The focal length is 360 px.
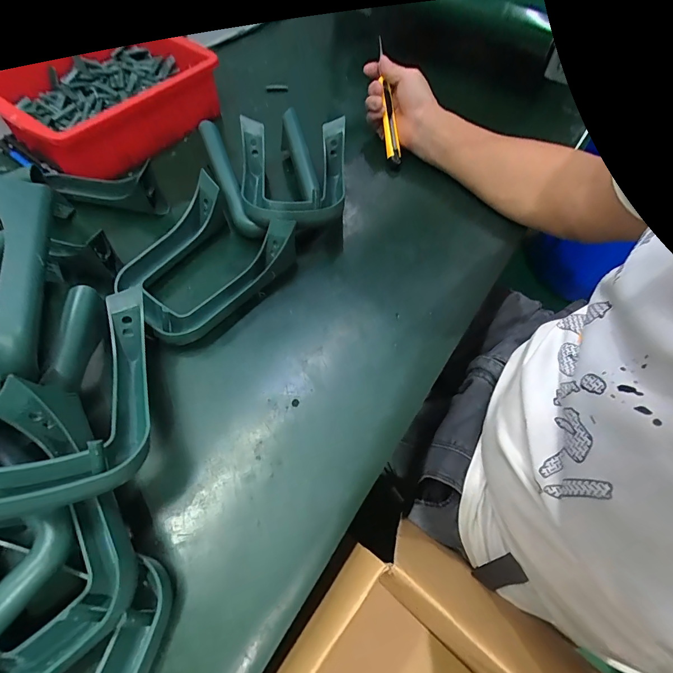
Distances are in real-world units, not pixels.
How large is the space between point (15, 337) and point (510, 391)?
411mm

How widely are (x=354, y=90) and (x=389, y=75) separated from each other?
7.52 inches

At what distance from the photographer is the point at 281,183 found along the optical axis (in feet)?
1.836

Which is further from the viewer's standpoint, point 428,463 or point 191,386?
point 428,463

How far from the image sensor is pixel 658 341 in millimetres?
197

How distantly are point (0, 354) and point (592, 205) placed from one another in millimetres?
538

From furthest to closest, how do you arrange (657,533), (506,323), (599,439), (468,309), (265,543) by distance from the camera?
(506,323)
(468,309)
(265,543)
(599,439)
(657,533)

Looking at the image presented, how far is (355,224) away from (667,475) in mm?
363

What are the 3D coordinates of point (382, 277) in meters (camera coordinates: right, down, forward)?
(0.052, -0.067, 0.413)

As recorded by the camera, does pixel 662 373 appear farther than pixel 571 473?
No

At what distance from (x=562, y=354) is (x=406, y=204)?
269 mm

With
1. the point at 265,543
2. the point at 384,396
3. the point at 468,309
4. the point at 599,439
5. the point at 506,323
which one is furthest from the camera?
the point at 506,323

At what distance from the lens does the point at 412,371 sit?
0.343 metres

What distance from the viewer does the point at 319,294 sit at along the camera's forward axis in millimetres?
397

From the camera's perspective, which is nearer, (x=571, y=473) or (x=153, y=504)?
(x=571, y=473)

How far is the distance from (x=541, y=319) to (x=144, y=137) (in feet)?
1.963

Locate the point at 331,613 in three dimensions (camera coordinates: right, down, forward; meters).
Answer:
(-0.004, 0.202, 0.264)

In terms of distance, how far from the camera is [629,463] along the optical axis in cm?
19.2

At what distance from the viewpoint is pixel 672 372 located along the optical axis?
18.2 cm

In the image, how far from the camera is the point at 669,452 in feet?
0.560

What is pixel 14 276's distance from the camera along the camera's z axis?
0.867 ft

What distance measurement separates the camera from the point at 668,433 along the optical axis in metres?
0.173

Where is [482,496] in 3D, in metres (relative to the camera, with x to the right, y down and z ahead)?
(0.150, 0.164, 0.372)
